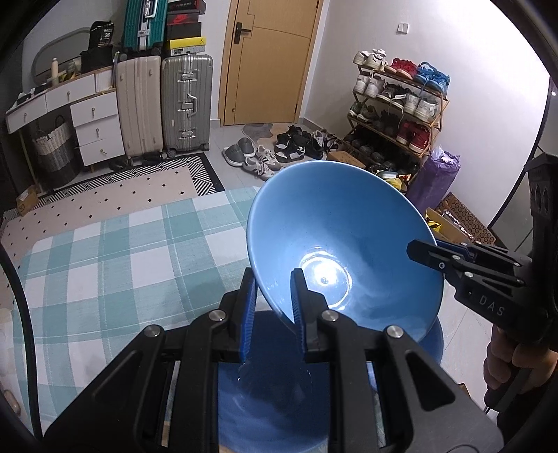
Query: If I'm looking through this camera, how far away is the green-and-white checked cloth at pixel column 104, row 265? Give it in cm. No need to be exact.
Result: 36 centimeters
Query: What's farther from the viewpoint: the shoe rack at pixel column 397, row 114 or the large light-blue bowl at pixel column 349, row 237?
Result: The shoe rack
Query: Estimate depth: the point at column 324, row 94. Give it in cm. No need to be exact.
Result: 236 centimeters
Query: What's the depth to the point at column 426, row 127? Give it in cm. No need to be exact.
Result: 127 centimeters
